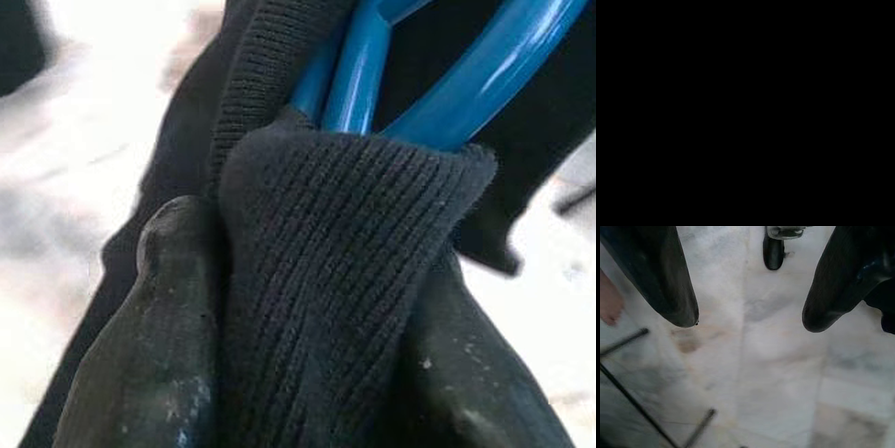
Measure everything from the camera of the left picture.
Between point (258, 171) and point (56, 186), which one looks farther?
point (56, 186)

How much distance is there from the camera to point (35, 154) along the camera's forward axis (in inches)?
30.73

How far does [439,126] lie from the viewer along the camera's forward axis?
75 mm

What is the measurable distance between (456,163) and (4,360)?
0.718 metres

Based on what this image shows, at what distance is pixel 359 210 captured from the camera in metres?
0.062

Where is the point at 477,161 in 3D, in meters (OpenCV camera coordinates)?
(0.021, -0.007, 0.066)

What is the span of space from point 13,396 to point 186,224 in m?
0.683

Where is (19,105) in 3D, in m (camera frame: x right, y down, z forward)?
(-0.435, -0.184, 0.807)

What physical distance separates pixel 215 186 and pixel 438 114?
0.120 ft

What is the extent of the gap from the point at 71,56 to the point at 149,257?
91.8cm

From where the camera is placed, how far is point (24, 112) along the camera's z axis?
804mm

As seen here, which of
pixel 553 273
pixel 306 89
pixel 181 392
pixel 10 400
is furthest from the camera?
pixel 553 273

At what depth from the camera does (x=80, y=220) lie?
0.753m

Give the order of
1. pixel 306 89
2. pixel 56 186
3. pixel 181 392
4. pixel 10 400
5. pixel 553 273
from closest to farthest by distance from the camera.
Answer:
pixel 181 392, pixel 306 89, pixel 10 400, pixel 56 186, pixel 553 273

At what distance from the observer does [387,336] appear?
0.059 meters

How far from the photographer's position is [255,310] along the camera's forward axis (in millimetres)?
61

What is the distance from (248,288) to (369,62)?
50 mm

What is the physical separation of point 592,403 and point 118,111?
32.94 inches

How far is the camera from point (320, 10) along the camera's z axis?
9.0 centimetres

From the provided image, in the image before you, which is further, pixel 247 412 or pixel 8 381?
pixel 8 381

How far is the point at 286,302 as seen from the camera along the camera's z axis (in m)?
0.061

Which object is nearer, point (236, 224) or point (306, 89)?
point (236, 224)

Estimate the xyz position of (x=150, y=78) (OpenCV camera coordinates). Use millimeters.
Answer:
(-246, -242, 885)
